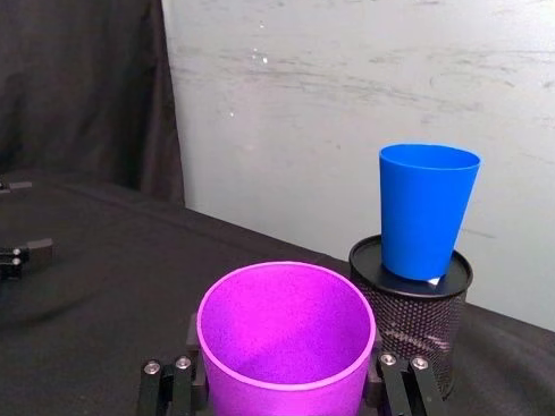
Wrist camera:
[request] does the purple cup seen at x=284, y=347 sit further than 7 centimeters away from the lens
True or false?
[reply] True
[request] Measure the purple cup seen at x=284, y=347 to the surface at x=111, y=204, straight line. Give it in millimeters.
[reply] Roughly 541 millimeters
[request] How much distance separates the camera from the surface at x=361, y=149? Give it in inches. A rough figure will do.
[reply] Roughly 30 inches
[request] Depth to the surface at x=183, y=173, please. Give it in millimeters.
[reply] Roughly 1049 millimeters
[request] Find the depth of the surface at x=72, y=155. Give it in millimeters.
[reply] Roughly 829 millimeters
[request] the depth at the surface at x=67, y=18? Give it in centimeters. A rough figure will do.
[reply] Roughly 75 centimeters
